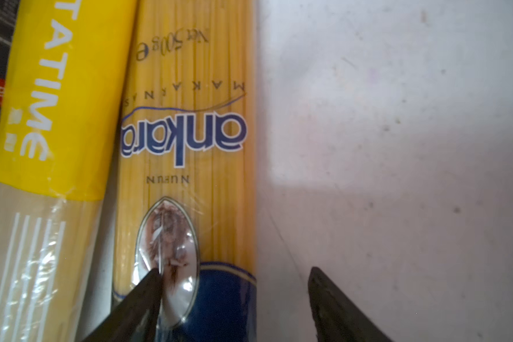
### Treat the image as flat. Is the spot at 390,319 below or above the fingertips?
Below.

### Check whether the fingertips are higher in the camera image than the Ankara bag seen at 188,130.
No.

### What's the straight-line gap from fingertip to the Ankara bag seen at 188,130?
7.2 cm.

